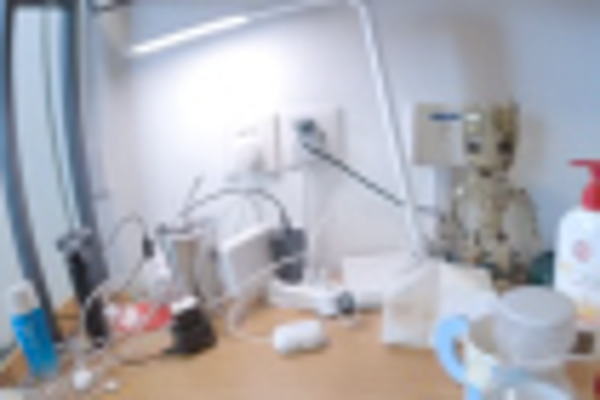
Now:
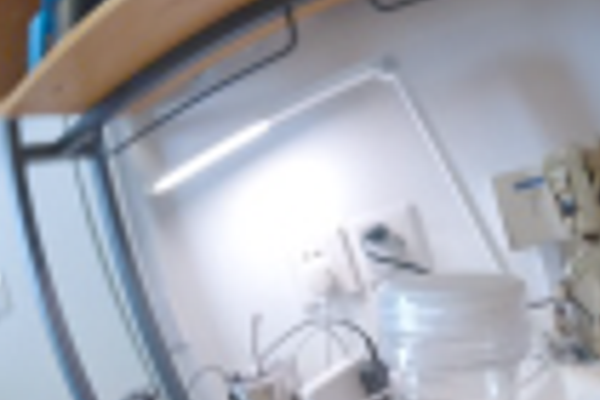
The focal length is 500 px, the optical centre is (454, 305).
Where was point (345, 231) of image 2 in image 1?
[279, 118]
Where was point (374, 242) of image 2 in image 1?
[304, 133]
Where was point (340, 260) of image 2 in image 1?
[268, 140]
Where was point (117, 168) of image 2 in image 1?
[85, 23]
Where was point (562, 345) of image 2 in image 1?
[437, 247]
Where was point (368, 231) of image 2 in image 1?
[299, 122]
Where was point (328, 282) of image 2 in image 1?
[253, 158]
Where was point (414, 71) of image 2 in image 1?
[381, 5]
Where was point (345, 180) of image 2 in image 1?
[291, 75]
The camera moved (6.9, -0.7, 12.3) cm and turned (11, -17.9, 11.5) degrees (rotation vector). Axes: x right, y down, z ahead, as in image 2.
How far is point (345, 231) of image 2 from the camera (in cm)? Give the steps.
Same point in image 1: (279, 118)
Lens distortion: too large to triangulate
Depth ~ 60.7 cm
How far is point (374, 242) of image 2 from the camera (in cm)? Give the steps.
Same point in image 1: (304, 133)
Lens distortion: too large to triangulate
Depth ~ 60.0 cm
